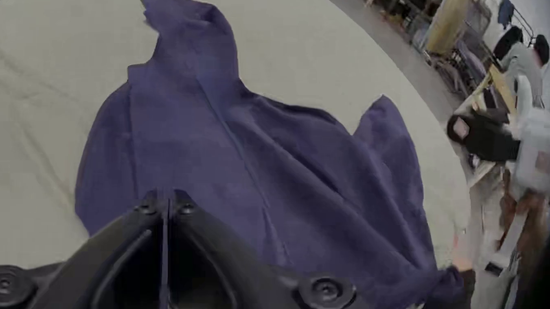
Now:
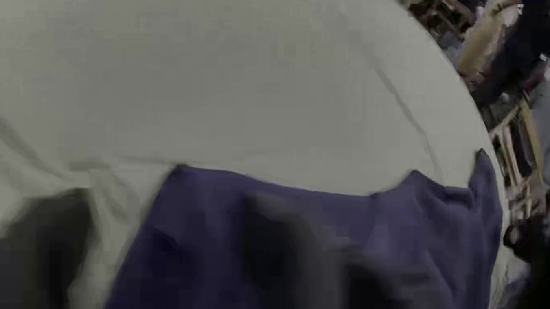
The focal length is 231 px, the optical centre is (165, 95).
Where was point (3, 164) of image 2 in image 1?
[46, 101]
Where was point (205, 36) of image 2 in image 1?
[138, 43]
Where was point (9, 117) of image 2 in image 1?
[46, 84]
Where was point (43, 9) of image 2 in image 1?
[53, 34]
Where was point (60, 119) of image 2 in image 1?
[70, 82]
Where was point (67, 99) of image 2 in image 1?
[73, 75]
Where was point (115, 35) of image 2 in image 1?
[93, 46]
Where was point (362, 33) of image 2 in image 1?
[254, 27]
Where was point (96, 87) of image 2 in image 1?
[85, 69]
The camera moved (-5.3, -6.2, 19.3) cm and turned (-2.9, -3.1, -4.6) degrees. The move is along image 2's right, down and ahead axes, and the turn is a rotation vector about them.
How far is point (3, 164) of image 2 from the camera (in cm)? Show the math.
In image 1: (46, 101)
Lens distortion: too large to triangulate
Depth ≈ 11.5 cm
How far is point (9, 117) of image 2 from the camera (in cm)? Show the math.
In image 1: (46, 84)
Lens distortion: too large to triangulate
Depth ≈ 13.5 cm
